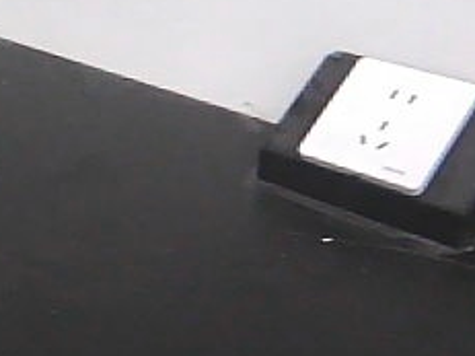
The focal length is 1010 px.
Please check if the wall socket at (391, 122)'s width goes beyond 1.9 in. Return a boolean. True
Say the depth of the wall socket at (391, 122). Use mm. 634 mm
